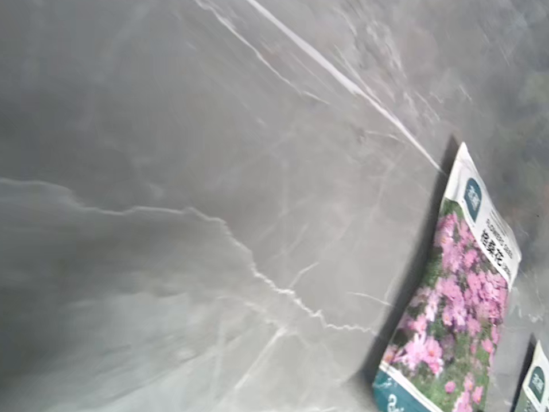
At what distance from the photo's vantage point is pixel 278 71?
17.8 centimetres

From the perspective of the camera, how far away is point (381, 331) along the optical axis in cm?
19.9

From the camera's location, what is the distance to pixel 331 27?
7.80 inches

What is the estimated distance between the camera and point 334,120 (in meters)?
0.19

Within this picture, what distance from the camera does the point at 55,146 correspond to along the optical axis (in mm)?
131

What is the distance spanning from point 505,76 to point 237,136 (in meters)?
0.26

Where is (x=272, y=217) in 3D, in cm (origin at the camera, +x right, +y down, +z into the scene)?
(0.1, 0.5, 16.9)

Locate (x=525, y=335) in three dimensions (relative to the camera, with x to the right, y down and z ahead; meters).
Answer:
(0.211, 0.102, 0.289)

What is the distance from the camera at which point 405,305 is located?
8.35 inches

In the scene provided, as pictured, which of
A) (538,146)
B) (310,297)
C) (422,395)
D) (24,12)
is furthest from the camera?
(538,146)

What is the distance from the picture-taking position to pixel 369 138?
0.677 ft

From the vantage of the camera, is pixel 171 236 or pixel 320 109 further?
pixel 320 109

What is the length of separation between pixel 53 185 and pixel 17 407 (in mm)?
60

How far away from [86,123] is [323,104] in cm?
10.3

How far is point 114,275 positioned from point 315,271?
8.3 centimetres

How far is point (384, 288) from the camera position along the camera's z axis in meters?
0.20

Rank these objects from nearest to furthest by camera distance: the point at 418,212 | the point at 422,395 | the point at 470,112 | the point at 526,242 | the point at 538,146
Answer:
the point at 422,395, the point at 418,212, the point at 470,112, the point at 526,242, the point at 538,146

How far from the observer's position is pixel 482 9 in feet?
0.96

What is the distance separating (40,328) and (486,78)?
1.029 ft

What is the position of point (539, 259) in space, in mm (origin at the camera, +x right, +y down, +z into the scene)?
(241, 45, 313)

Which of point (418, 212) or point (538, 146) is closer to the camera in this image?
point (418, 212)

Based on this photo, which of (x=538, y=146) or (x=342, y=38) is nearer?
(x=342, y=38)
